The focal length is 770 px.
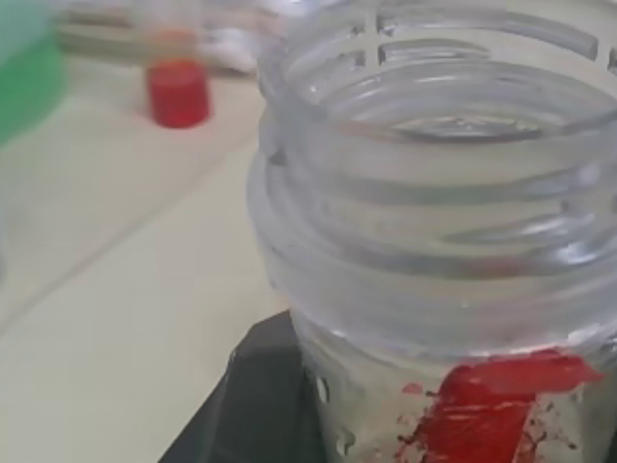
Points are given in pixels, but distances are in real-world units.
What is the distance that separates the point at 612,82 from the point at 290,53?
0.102 ft

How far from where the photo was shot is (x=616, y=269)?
0.193 ft

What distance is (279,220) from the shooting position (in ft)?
0.212

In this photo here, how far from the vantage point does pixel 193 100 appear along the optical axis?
461 millimetres

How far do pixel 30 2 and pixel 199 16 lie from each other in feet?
0.329

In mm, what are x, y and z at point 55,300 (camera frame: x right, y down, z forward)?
(-112, 31, 352)

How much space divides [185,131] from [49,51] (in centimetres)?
10.0

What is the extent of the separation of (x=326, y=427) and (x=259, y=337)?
12 millimetres

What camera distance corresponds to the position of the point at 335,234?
61mm

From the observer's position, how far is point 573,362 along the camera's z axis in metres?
0.062

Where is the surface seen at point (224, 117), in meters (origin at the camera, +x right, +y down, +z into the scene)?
(-0.050, -0.069, 0.478)

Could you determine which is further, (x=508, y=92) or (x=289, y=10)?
(x=289, y=10)

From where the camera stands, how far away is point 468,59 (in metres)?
0.075

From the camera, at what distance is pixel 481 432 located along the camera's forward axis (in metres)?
0.065

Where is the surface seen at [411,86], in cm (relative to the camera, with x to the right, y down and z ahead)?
(1.0, -1.4, 7.5)

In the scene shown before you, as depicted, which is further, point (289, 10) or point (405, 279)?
point (289, 10)

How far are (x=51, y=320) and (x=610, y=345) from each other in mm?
312

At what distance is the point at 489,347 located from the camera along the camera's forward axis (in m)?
0.060

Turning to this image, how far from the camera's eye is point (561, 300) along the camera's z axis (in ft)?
0.193
